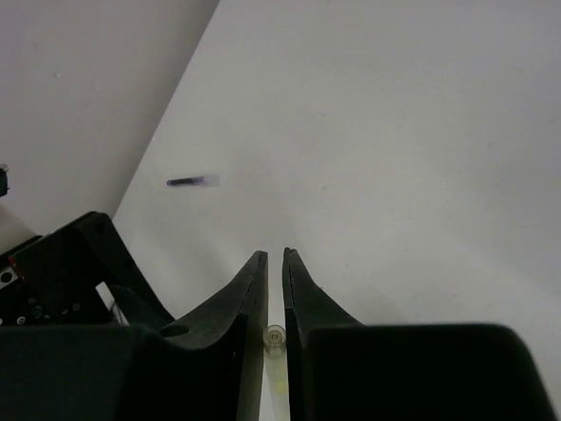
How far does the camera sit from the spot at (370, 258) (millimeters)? about 297 mm
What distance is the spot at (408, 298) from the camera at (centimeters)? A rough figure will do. about 27 cm
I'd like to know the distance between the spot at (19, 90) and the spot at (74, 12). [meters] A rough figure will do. about 0.16 m
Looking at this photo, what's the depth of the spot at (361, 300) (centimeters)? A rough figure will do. about 29 cm
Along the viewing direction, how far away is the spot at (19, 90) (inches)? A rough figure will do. about 24 in
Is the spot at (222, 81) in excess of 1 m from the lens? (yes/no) no
